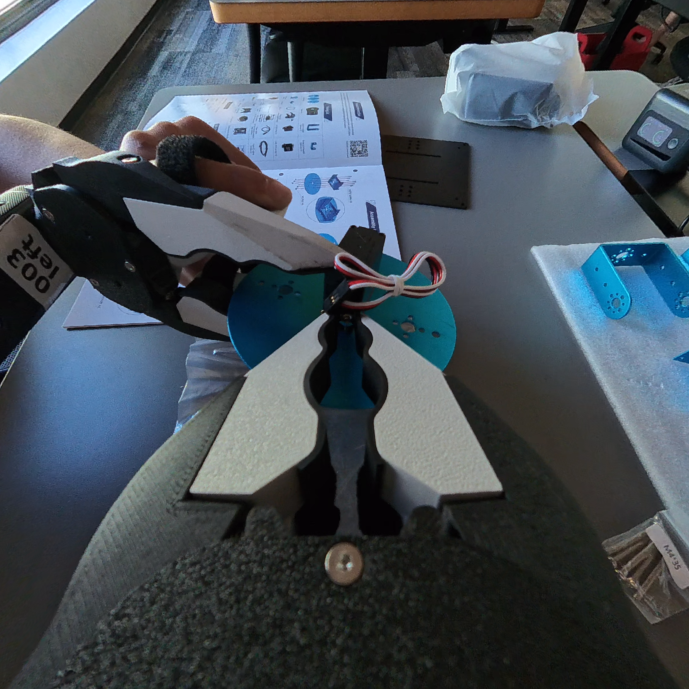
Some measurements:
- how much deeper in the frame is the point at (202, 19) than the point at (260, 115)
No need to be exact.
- 251 cm
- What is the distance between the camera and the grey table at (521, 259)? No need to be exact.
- 29 cm
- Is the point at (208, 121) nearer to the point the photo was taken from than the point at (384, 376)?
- No
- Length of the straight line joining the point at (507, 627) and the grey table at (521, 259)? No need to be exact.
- 31 cm
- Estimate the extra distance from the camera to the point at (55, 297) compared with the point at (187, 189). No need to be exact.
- 4 cm
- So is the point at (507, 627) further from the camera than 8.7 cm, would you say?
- No
